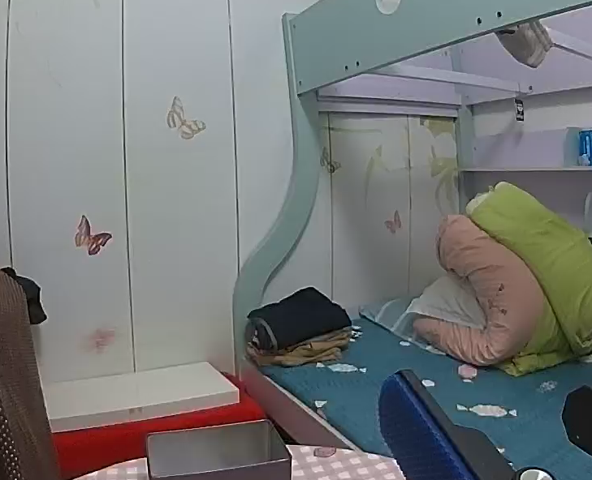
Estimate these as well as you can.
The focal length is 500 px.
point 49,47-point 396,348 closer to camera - Point 49,47.
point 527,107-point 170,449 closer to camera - Point 170,449.
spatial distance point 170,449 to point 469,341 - 1.3 m.
